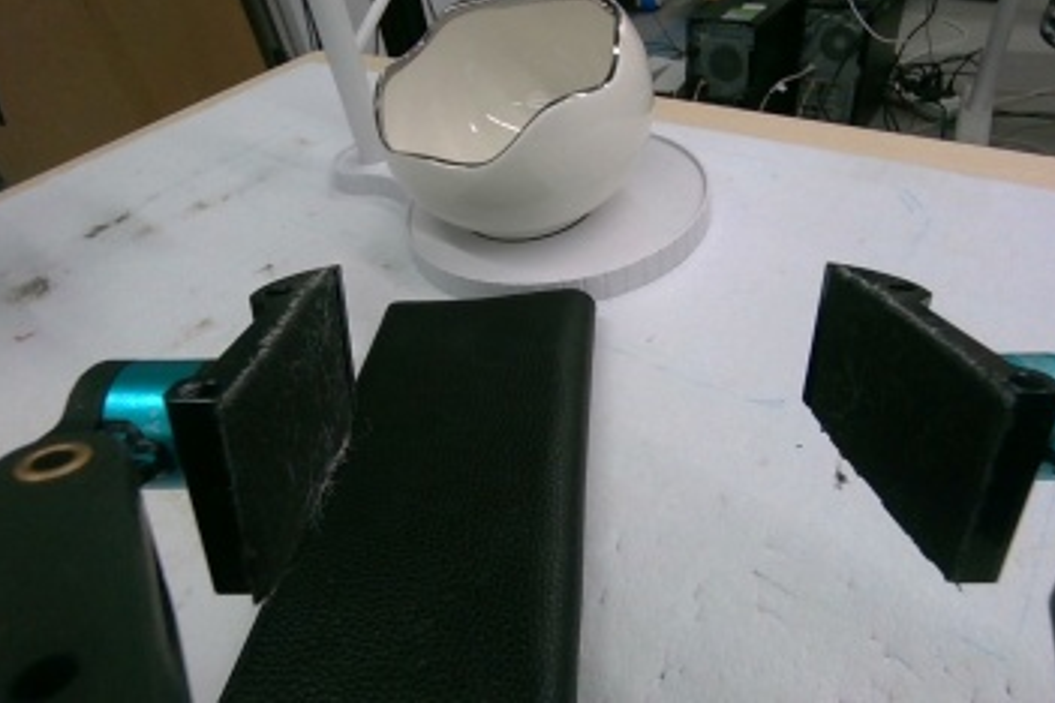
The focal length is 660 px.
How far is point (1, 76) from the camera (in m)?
1.500
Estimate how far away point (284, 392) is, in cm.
8.1
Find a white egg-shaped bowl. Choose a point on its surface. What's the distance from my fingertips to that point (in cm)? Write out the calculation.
Where the fingertips would meet: pixel (580, 379), depth ≈ 11.2 cm
White egg-shaped bowl: pixel (512, 103), depth ≈ 36.1 cm
Forward = object depth - fingertip depth = 36.1 - 11.2 = 24.9 cm
Right of the fingertips ≈ -1.8 cm
Down from the fingertips ≈ -13.8 cm
Total distance = √(forward² + right² + down²) = √(24.9² + (-1.8)² + (-13.8)²) = 28.5 cm
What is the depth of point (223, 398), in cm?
6.9
